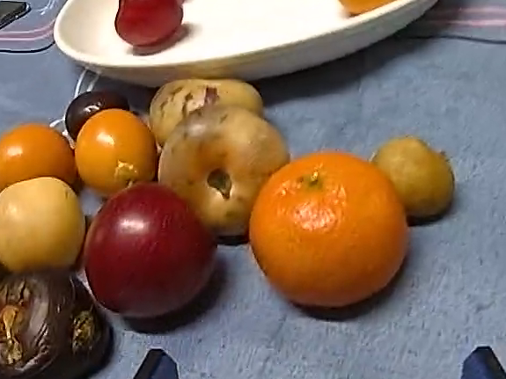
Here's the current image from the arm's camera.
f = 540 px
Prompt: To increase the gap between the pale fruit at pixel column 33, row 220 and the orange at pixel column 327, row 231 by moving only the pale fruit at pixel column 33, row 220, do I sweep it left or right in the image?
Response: left

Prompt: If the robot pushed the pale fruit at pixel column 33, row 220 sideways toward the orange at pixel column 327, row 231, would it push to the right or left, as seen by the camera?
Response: right

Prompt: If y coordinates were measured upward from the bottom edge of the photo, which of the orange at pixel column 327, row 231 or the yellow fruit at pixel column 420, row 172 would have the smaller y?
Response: the orange

